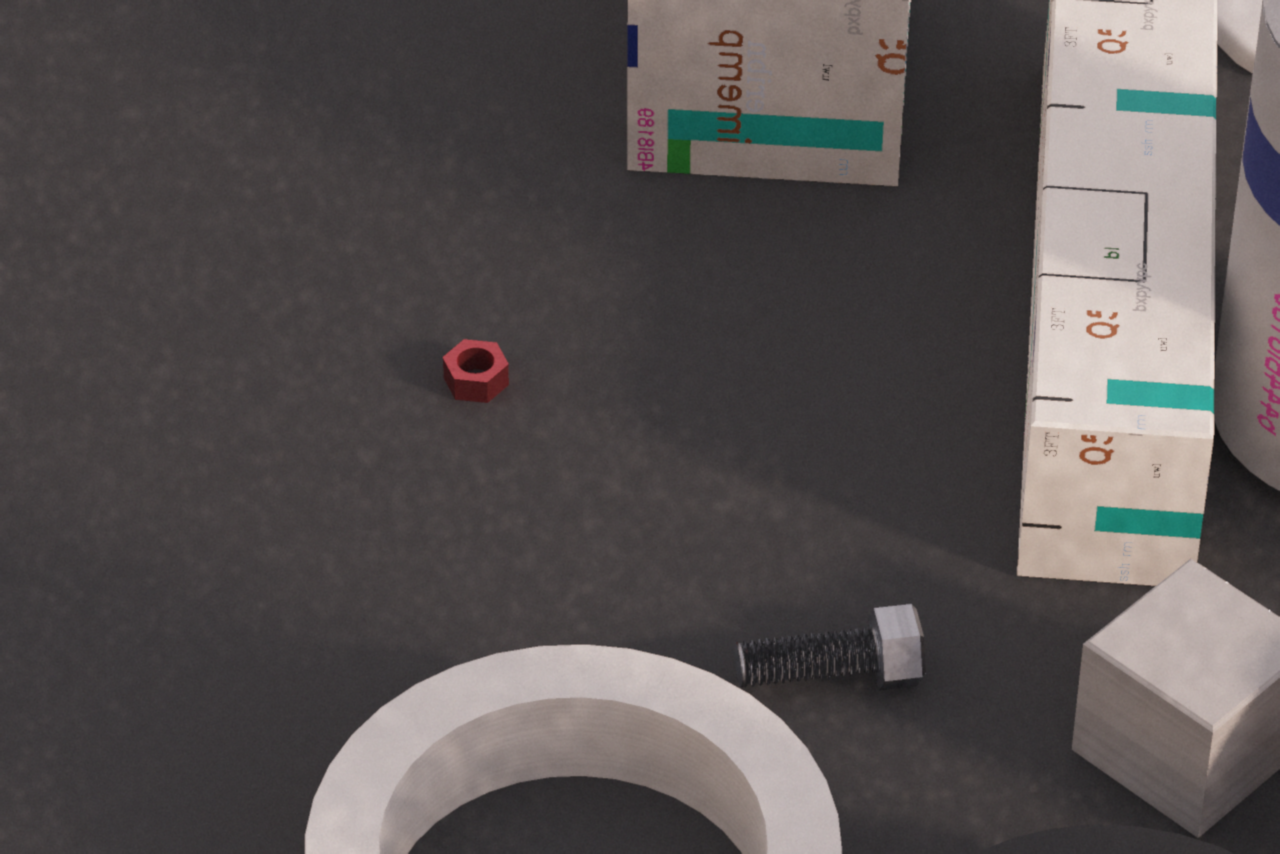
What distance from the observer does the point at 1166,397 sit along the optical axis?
927 millimetres

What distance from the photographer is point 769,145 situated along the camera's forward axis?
1.038m

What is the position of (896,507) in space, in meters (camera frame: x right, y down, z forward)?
(0.056, 0.018, 0.969)

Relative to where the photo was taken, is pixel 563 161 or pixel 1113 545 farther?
pixel 563 161

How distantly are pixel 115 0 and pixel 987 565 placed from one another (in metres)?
0.279

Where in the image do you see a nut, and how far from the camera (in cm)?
[475, 360], 99.7 cm

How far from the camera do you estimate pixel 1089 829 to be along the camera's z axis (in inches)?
34.35

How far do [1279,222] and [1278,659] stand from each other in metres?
0.094

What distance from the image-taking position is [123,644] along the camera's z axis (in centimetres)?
93.9

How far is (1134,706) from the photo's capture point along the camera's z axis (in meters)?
0.894

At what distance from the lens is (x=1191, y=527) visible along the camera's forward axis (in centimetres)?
93.8

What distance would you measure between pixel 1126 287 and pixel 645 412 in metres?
0.113

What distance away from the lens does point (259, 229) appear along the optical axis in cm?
103.2

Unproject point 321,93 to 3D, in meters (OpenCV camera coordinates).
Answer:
(-0.076, -0.080, 1.067)

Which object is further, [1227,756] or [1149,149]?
[1149,149]

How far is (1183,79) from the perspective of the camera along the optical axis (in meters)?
1.000

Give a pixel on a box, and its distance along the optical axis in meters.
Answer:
(1122, 293), 0.950 meters

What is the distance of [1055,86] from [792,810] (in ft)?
0.673
